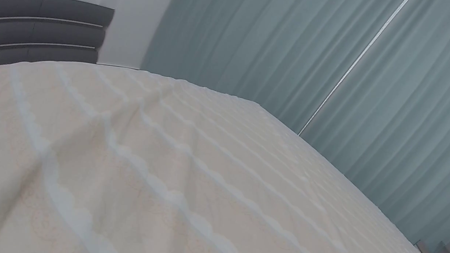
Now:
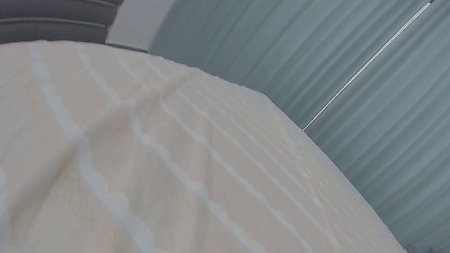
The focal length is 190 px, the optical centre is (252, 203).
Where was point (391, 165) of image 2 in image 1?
[393, 161]
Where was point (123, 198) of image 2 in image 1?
[88, 215]
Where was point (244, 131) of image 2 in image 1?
[233, 137]
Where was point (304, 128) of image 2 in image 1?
[299, 132]
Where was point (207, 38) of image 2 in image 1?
[196, 52]
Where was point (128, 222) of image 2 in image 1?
[91, 241]
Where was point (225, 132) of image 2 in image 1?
[212, 139]
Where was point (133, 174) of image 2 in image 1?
[101, 188]
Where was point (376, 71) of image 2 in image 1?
[367, 68]
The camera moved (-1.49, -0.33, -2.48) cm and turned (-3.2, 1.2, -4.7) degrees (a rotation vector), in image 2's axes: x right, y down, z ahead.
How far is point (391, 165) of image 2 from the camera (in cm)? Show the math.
Same point in image 1: (393, 161)
Lens distortion: too large to triangulate
Depth by eye: about 112.6 cm
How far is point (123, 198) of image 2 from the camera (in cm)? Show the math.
Same point in image 1: (88, 215)
Lens distortion: too large to triangulate
Depth by eye: about 12.2 cm
